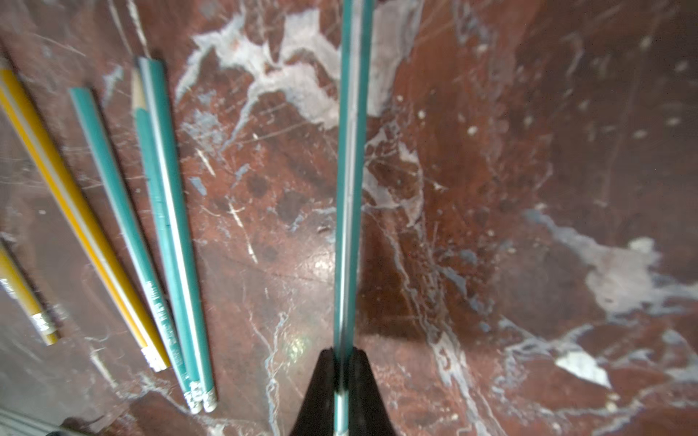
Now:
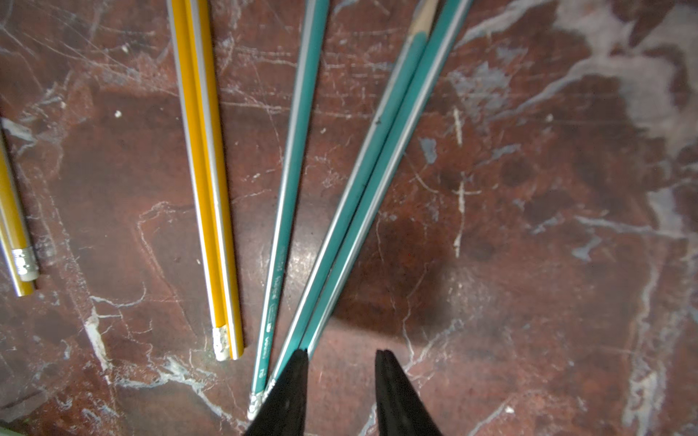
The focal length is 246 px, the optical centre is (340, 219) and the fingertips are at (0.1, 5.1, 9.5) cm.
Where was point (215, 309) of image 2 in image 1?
[137, 335]
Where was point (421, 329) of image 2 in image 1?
[264, 324]
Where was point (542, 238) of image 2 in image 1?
[301, 234]
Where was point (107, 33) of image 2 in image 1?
[15, 162]
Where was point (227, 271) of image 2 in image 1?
[132, 306]
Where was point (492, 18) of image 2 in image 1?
[184, 76]
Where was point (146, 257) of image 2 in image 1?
[98, 304]
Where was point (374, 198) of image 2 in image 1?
[175, 233]
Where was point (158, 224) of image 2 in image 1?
[93, 280]
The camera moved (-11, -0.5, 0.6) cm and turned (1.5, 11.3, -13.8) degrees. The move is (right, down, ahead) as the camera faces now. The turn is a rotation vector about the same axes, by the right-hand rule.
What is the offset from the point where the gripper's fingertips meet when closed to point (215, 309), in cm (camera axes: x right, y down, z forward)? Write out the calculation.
Match in image 1: (137, 335)
Lens distortion: small
With the camera's turn undone = (137, 335) rotated by (-1.5, -11.3, 13.8) degrees = (4, 300)
Parallax in x = 4 − 215 = -211 px
Pixels from centre = 4 − 340 = -336 px
Depth = (focal length × move right − pixels from centre × move ahead) / parallax = (246 × (-11) − (-336) × 0.6) / (-211) = (-2706 − (-201.6)) / (-211) = -2504.4 / (-211) = 11.9 cm
Right of the camera ≈ -6.0 cm
Down from the camera ≈ 4.1 cm
From the fingertips = (right, down, depth) − fingertips = (-6.0, 4.1, 11.9) − (0.1, 5.1, 9.5) = (-6.1, -1.0, 2.4) cm
Would closing now pinch that exact spot? no
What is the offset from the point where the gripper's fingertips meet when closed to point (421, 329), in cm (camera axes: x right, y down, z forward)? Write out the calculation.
Match in image 1: (264, 324)
Lens distortion: small
With the camera's turn undone = (264, 324) rotated by (-1.5, -11.3, 13.8) degrees = (178, 313)
Parallax in x = 178 − 421 = -243 px
Pixels from centre = 178 − 340 = -162 px
Depth = (focal length × move right − pixels from centre × move ahead) / parallax = (246 × (-11) − (-162) × 0.6) / (-243) = (-2706 − (-97.2)) / (-243) = -2608.8 / (-243) = 10.7 cm
Right of the camera ≈ 3.5 cm
Down from the camera ≈ 4.5 cm
From the fingertips = (right, down, depth) − fingertips = (3.5, 4.5, 10.7) − (0.1, 5.1, 9.5) = (3.4, -0.6, 1.2) cm
Would closing now pinch that exact spot? maybe
